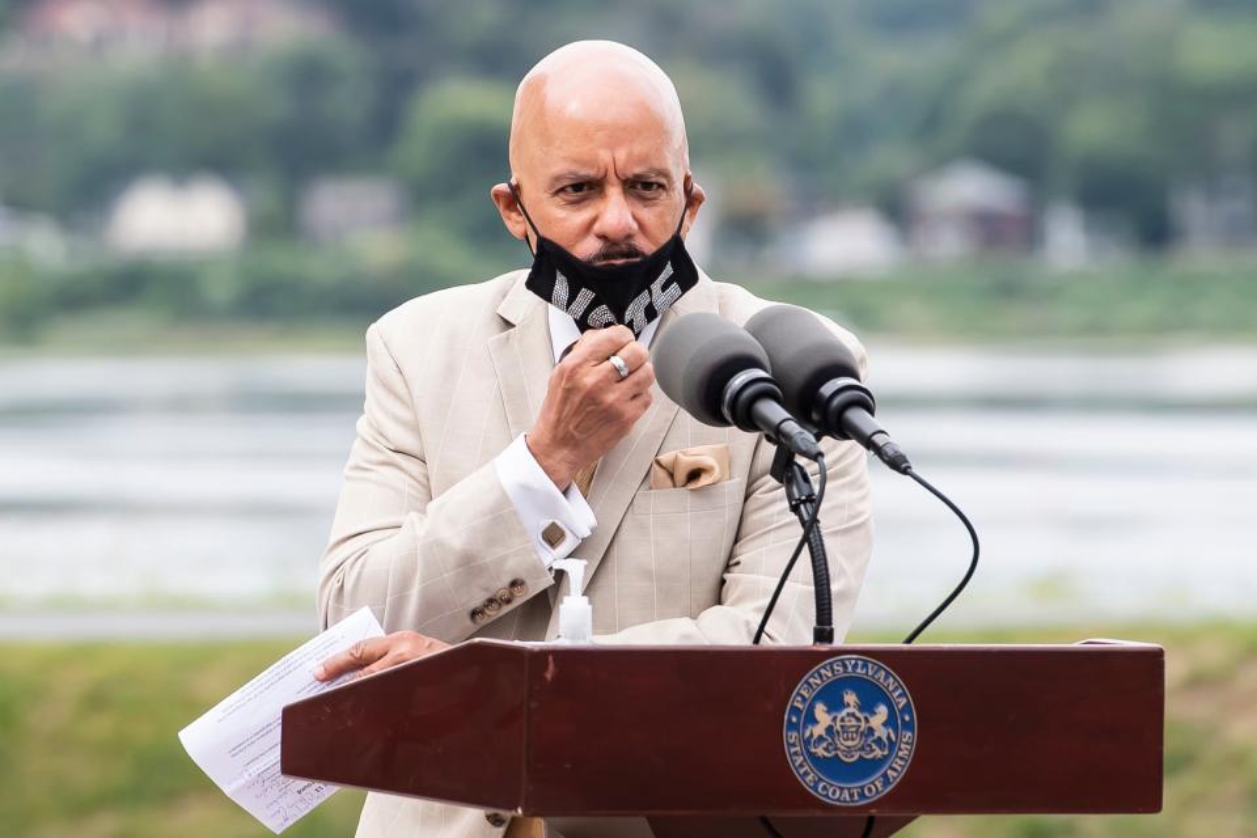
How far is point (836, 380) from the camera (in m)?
6.42
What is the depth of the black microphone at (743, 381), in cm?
641.1
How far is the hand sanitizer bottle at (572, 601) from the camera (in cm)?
641.9
